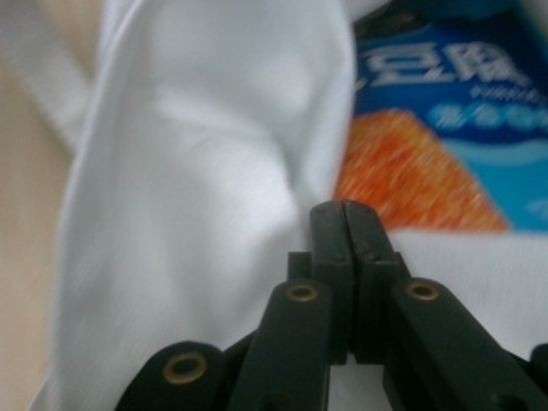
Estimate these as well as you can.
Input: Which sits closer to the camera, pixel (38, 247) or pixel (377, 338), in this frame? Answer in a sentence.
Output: In this photo, of pixel (38, 247) and pixel (377, 338), the one closer to the camera is pixel (377, 338).
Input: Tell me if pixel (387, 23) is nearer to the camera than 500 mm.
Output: yes
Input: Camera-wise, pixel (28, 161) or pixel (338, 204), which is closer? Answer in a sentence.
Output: Between pixel (28, 161) and pixel (338, 204), the one that comes first in depth is pixel (338, 204).
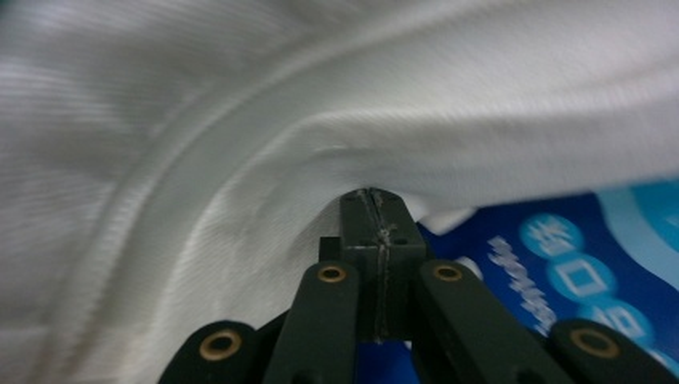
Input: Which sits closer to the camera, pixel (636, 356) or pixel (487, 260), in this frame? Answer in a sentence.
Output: In this photo, of pixel (636, 356) and pixel (487, 260), the one closer to the camera is pixel (636, 356).
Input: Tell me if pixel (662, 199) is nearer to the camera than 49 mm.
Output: no
